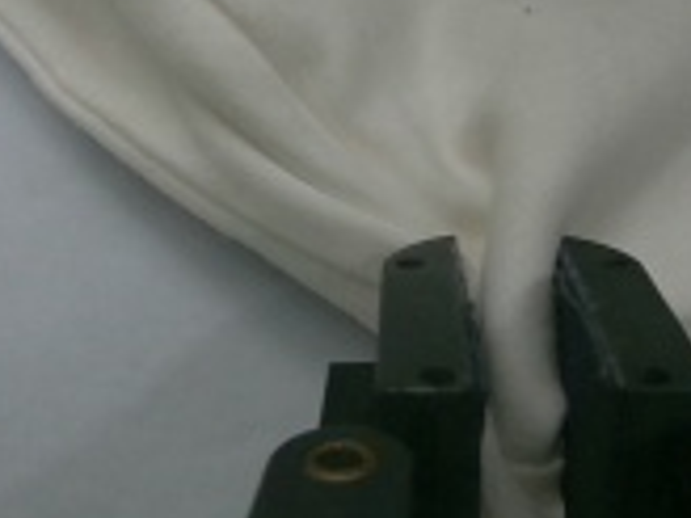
From the viewpoint, pixel (x=465, y=128) is farther than pixel (x=667, y=381) by approximately 3.4 centimetres.
The distance between the lens and pixel (x=688, y=435) is 7.1 centimetres.
Between pixel (x=195, y=107) and pixel (x=330, y=326), the one that comes first in depth is pixel (x=195, y=107).
